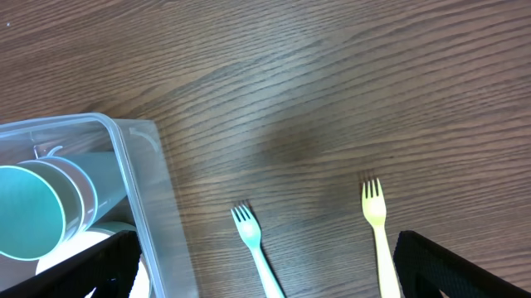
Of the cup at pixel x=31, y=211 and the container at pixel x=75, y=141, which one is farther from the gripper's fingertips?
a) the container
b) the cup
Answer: a
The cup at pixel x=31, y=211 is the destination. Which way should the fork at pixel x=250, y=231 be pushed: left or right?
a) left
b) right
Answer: a
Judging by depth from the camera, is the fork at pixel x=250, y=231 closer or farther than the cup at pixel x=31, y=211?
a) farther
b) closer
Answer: a
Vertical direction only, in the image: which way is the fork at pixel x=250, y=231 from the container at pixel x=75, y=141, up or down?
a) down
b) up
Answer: a
